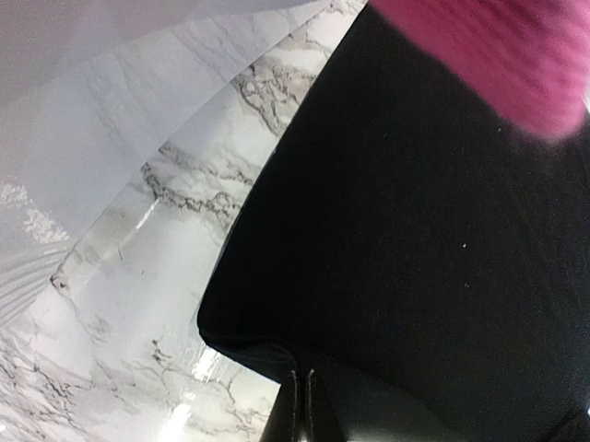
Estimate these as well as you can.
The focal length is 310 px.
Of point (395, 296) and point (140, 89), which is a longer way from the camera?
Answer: point (395, 296)
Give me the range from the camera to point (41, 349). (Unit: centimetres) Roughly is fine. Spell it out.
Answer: fourteen centimetres
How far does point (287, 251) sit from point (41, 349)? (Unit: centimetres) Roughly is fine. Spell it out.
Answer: seventeen centimetres
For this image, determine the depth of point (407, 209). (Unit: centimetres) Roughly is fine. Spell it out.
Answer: twenty centimetres
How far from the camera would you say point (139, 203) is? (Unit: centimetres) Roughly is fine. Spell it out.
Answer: sixteen centimetres
